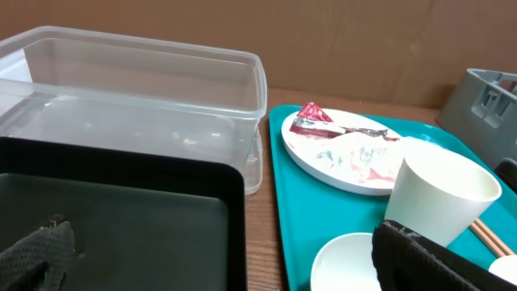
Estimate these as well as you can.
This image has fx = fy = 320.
Q1. gripper to the plate near <315, 167>: go left or go right? Format: JSON
A1. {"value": "right"}

Q2. How far is the cup near <437, 199> from my fingertips in cm? Format: JSON
A2. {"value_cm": 24.8}

Q3. What lateral offset do the fingertips have to make up to be aligned with the black tray near <79, 217> in cm? Format: JSON Positive means right.
A3. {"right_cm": -13.5}

Q4. Measured only along the gripper's pointing direction, how far away from the fingertips is the plate near <315, 167> in cm? Format: JSON
A4. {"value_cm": 24.0}

